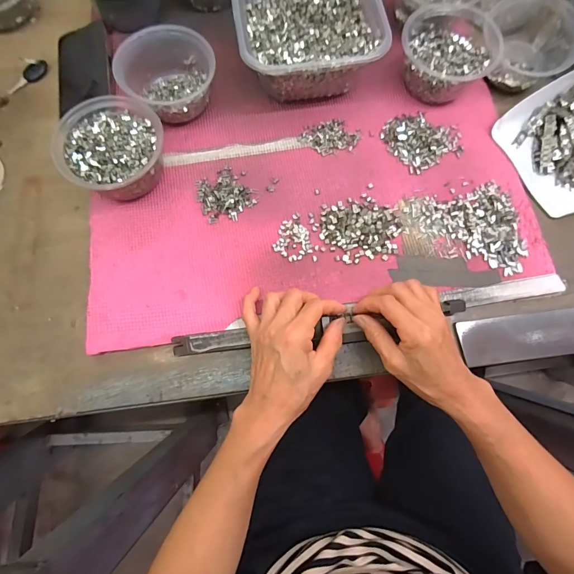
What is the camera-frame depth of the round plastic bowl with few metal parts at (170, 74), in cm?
43.3
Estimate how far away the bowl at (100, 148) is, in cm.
41.0
